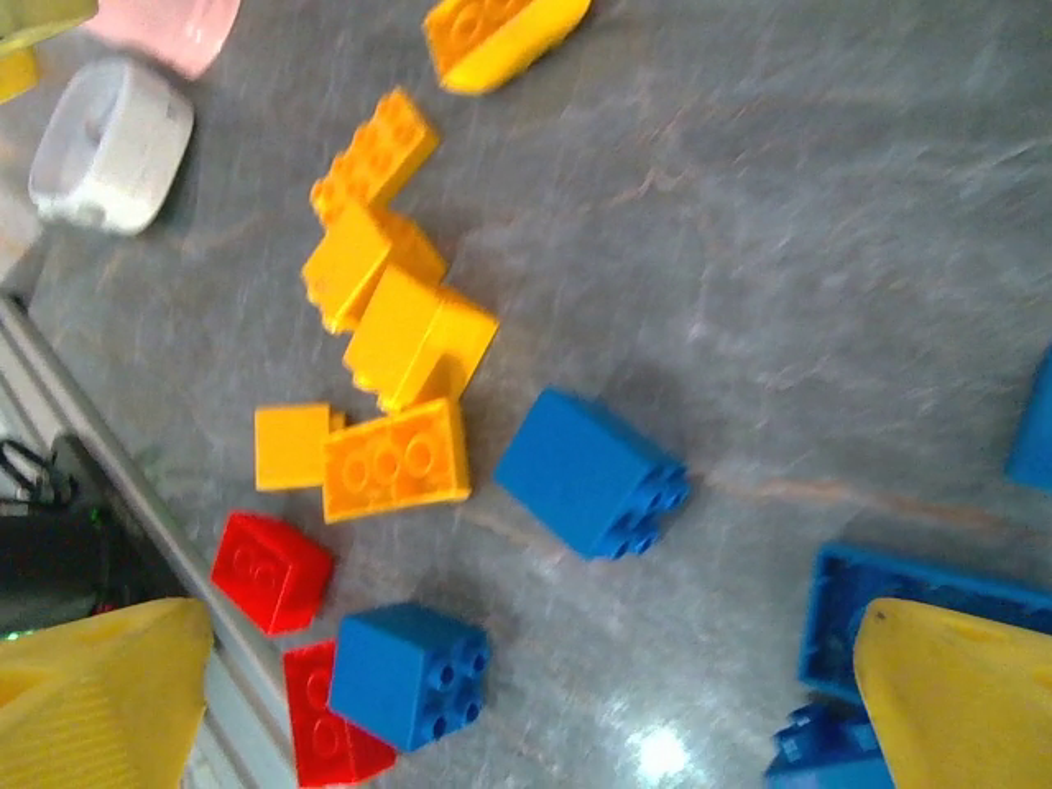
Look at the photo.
Q: At what distance from the camera does the yellow lego seen at 400,461 appear? Roughly is fine.
A: around 223 mm
Q: Hey, how wide's the yellow lego seen at 400,461? Roughly is fine.
A: around 32 mm
Q: please estimate depth for the yellow brick seen at 290,431
Roughly is fine.
A: around 256 mm
Q: In this picture, how far from the camera is the pink cup? Roughly is fine.
A: around 357 mm
Q: Calculate the distance from the pink cup seen at 184,33 to the yellow brick seen at 290,431. Roughly is fine.
A: around 258 mm
